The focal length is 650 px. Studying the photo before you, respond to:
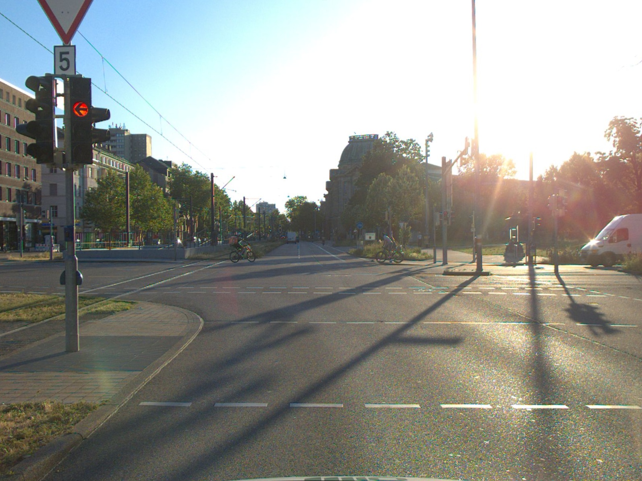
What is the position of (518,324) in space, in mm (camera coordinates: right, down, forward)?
(3555, 1447, 11695)

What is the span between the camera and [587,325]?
11.7 meters

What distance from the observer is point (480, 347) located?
915cm

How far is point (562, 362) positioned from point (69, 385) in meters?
5.82

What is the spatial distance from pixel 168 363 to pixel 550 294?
1304cm

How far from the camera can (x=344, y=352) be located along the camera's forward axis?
8.77 m

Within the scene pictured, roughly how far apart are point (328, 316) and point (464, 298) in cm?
499

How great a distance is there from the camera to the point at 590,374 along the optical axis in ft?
24.1

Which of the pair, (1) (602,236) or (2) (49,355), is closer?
(2) (49,355)

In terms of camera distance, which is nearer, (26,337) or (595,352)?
(595,352)

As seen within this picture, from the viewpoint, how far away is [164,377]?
7109mm

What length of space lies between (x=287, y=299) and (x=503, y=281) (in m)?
9.58

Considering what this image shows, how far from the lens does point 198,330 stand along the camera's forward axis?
10.7 m

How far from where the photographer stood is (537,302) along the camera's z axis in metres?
15.8

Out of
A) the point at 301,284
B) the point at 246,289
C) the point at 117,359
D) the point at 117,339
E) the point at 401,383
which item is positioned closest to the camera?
the point at 401,383

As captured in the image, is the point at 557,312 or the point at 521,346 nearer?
the point at 521,346

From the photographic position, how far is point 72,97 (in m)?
8.31

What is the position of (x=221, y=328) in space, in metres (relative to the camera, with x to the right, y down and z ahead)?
(-1.70, 1.44, 11.07)

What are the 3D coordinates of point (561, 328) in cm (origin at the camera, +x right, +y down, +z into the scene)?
(420, 147, 1131)

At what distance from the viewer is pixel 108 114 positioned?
8615mm

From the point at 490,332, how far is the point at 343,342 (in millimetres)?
2832

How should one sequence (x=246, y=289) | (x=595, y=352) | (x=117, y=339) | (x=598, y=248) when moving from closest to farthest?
(x=595, y=352)
(x=117, y=339)
(x=246, y=289)
(x=598, y=248)

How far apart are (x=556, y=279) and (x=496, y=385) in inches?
687
